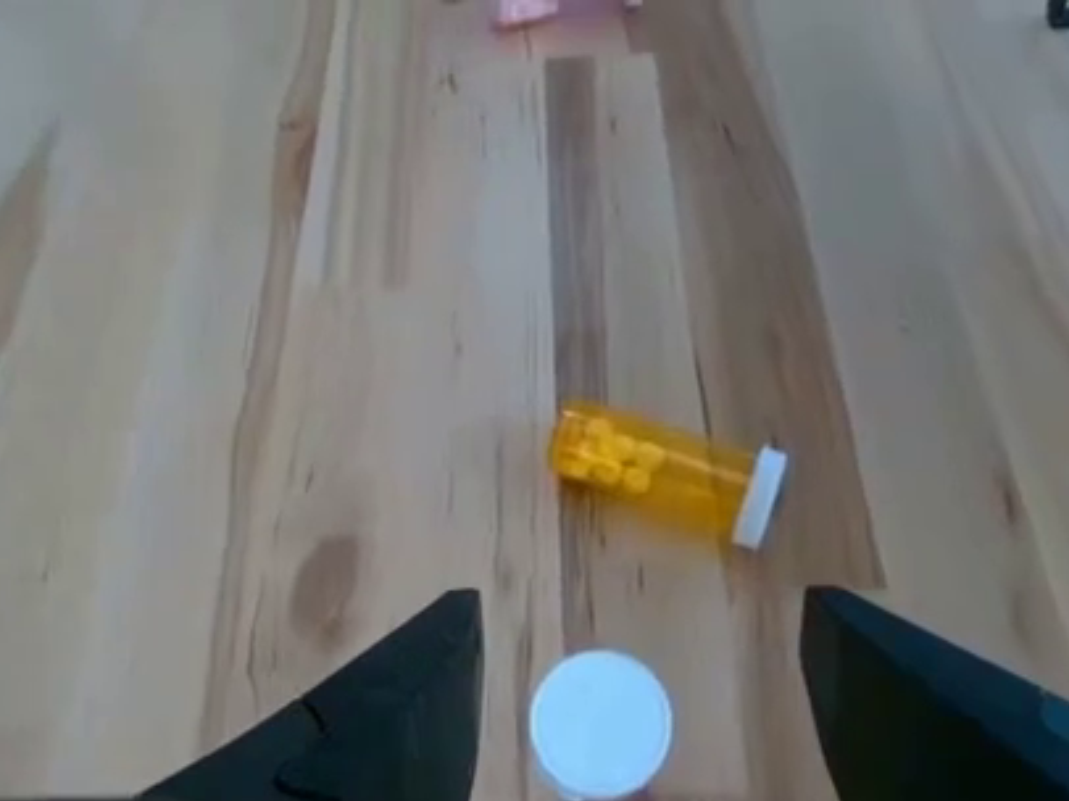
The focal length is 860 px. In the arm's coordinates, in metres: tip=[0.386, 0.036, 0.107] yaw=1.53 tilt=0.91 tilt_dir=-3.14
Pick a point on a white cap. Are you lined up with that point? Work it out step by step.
White cap: pixel (601, 720)
Going straight down, the gripper lands at: (649, 732)
Error right in the picture: about -0.008 m
Error up in the picture: about 0.003 m
Picture right, in the arm's axes = (cos(yaw), sin(yaw)) = (cos(1.53), sin(1.53)) = (0.041, 0.999)
Picture up, in the arm's axes = (-sin(yaw), cos(yaw)) = (-0.999, 0.041)
Move = error right * picture right + error up * picture up = -0.008 * (0.041, 0.999) + 0.003 * (-0.999, 0.041) = (-0.003, -0.008) m
New position = tip + move = (0.386, 0.036) + (-0.003, -0.008) = (0.383, 0.028) m
Distance to move = sqrt((-0.003)^2 + (-0.008)^2) = 0.009 m
Lined up (within 0.02 m)? 0.009 < 0.02, so yes
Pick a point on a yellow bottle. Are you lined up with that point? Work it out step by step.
Yellow bottle: pixel (706, 486)
Going straight down, the gripper lands at: (649, 732)
Error right in the picture: about 0.020 m
Error up in the picture: about 0.077 m
Picture right, in the arm's axes = (cos(yaw), sin(yaw)) = (cos(1.53), sin(1.53)) = (0.041, 0.999)
Picture up, in the arm's axes = (-sin(yaw), cos(yaw)) = (-0.999, 0.041)
Move = error right * picture right + error up * picture up = 0.020 * (0.041, 0.999) + 0.077 * (-0.999, 0.041) = (-0.076, 0.023) m
New position = tip + move = (0.386, 0.036) + (-0.076, 0.023) = (0.310, 0.059) m
Distance to move = sqrt((-0.076)^2 + 0.023^2) = 0.079 m
Lined up (within 0.02 m)? 0.079 >= 0.02, so no
